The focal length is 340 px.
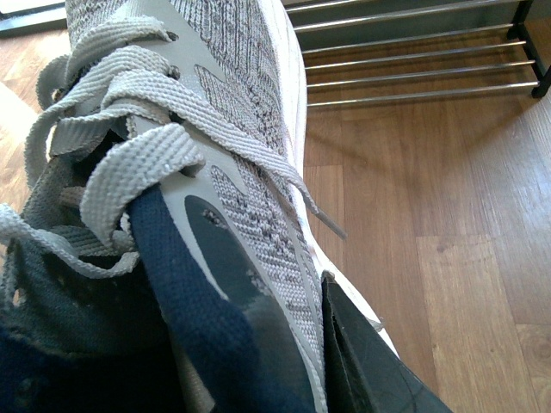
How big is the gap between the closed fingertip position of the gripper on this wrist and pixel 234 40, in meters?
0.077

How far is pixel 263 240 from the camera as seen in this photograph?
0.245 ft

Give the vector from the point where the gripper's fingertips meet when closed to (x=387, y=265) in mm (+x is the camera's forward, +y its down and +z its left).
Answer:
(440, 64, -169)

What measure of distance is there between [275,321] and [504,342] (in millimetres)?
531

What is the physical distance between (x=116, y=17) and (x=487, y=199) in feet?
2.004

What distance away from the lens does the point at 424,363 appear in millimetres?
468

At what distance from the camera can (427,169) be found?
604 millimetres

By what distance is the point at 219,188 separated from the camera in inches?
2.78

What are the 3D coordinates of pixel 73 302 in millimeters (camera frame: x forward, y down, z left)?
(90, 24, 53)

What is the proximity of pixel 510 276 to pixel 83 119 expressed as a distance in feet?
1.921

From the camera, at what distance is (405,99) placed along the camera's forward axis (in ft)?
2.289

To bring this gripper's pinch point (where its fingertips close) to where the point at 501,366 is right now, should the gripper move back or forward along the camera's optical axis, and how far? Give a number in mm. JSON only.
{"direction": "forward", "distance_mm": 347}

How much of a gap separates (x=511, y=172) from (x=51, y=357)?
0.670 m

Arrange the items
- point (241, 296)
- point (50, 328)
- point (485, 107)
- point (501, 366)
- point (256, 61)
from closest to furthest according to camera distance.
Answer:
1. point (241, 296)
2. point (50, 328)
3. point (256, 61)
4. point (501, 366)
5. point (485, 107)

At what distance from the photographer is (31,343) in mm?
83

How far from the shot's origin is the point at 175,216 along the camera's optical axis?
0.201 feet

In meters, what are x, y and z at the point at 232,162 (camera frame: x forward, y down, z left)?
(0.076, -0.011, 0.010)

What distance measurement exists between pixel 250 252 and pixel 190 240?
14mm

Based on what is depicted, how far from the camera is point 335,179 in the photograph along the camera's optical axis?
0.635 m

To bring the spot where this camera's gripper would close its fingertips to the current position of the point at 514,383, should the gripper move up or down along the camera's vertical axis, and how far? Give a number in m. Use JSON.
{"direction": "down", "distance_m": 0.199}

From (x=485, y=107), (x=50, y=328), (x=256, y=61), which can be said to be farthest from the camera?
(x=485, y=107)

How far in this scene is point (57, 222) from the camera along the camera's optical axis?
0.284ft

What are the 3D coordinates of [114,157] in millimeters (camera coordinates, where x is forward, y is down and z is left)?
(61, -10, 29)

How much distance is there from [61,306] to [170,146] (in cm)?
5.6

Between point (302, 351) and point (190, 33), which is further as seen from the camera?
point (190, 33)

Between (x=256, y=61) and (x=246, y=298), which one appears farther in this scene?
(x=256, y=61)

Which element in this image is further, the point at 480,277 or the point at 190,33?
the point at 480,277
